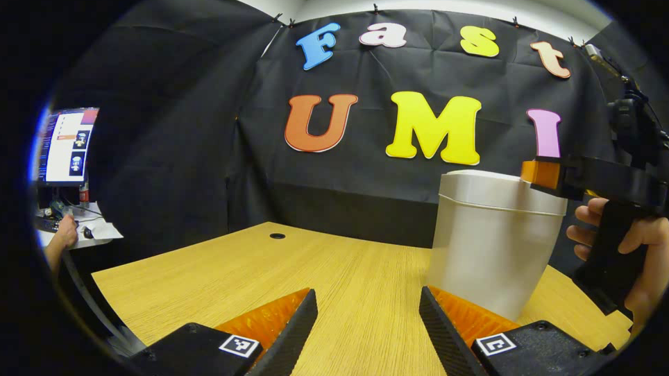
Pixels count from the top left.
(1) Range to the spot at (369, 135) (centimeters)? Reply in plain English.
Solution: The spot at (369, 135) is at a depth of 78.5 cm.
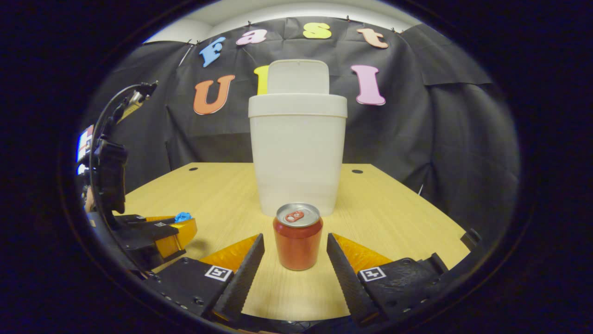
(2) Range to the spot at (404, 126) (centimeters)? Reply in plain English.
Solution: The spot at (404, 126) is at a depth of 66.9 cm.
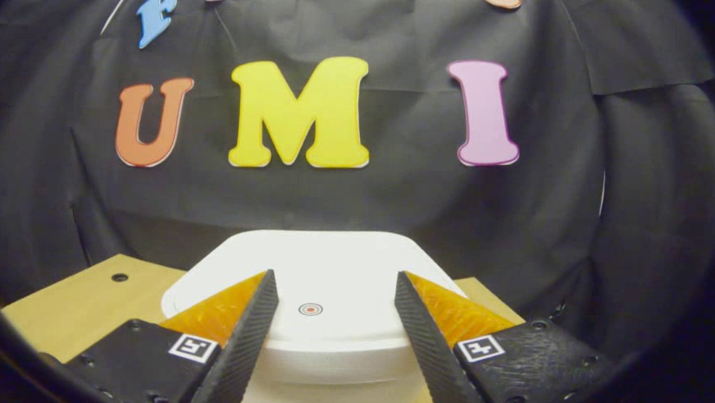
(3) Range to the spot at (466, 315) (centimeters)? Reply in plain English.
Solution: The spot at (466, 315) is at a depth of 10.3 cm.
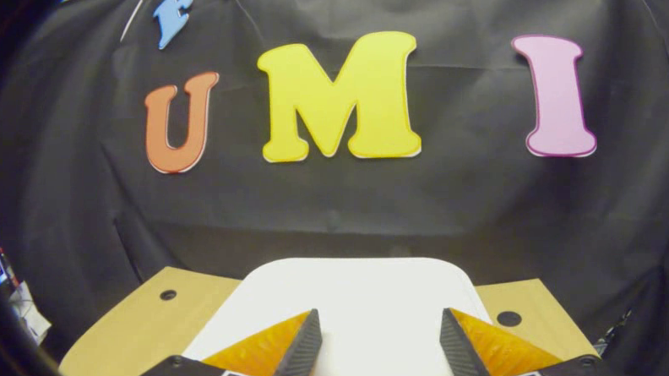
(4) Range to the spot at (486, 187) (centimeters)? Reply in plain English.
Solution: The spot at (486, 187) is at a depth of 49.3 cm.
